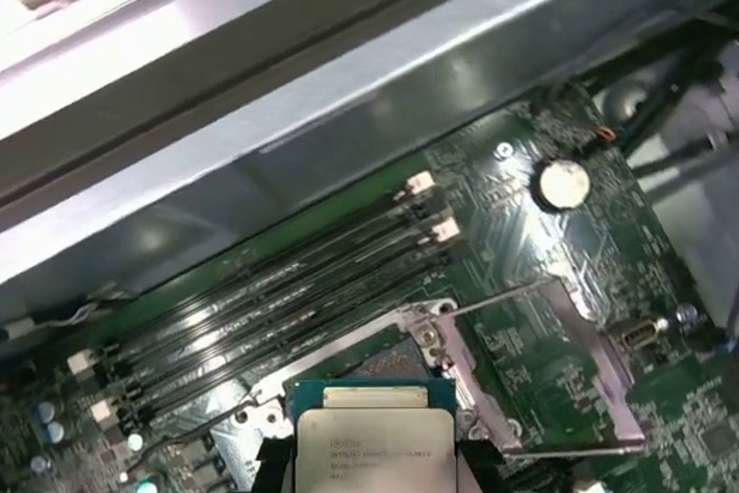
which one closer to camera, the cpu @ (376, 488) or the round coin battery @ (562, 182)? Between the cpu @ (376, 488) and the round coin battery @ (562, 182), the lens is nearest to the cpu.
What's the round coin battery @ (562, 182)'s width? The span of the round coin battery @ (562, 182) from edge to edge is 2.4 cm.
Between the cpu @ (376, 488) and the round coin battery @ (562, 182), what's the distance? The Euclidean distance from the cpu @ (376, 488) to the round coin battery @ (562, 182) measures 14.6 cm.
